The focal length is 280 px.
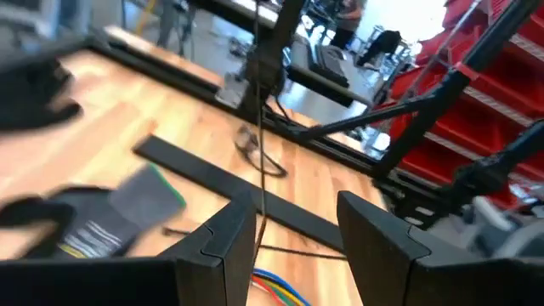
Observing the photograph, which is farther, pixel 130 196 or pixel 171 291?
pixel 130 196

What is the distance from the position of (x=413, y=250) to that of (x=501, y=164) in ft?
2.689

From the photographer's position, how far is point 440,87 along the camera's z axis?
1.938 feet

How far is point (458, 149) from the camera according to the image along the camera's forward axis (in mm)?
2022

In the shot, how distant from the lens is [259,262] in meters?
0.374

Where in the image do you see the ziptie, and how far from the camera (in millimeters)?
[262,161], 553 millimeters

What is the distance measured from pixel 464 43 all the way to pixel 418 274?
7.511 feet

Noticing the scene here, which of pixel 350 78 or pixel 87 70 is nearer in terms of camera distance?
pixel 87 70

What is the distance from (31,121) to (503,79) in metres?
2.340

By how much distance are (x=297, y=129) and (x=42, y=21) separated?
4.695 ft

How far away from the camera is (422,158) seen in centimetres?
219.8

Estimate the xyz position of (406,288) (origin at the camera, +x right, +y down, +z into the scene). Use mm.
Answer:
(29, 30, 61)

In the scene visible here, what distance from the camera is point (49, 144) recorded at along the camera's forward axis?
36.7cm

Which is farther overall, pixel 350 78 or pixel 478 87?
pixel 478 87

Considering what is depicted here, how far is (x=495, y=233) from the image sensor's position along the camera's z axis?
4.379 ft

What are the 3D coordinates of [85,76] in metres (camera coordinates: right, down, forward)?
(-0.354, -0.148, 0.511)

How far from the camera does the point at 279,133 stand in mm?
674

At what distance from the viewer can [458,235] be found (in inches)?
58.49
